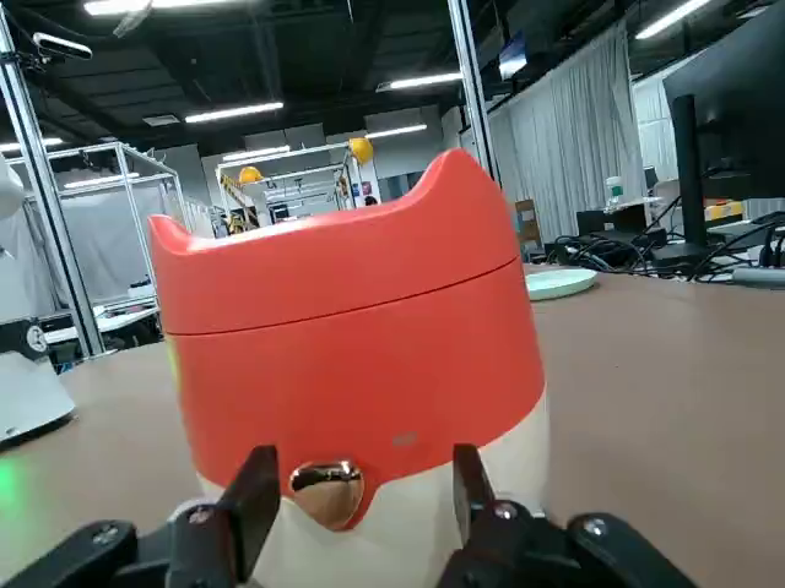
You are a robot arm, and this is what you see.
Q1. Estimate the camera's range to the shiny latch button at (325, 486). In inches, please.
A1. about 6.3 inches

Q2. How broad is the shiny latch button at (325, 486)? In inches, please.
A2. about 1.0 inches

